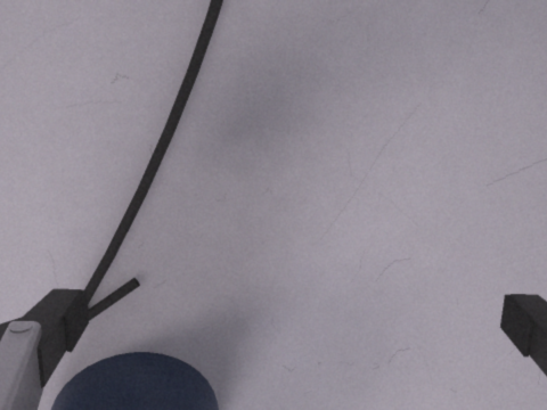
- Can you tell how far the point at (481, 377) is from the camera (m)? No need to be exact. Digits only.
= 0.27
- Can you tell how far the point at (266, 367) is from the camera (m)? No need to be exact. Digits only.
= 0.24
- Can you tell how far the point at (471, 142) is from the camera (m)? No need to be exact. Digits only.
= 0.22
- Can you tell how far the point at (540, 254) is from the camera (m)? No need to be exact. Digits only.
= 0.25
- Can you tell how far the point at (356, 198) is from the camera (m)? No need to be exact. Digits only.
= 0.22
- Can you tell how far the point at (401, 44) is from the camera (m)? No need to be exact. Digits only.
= 0.20
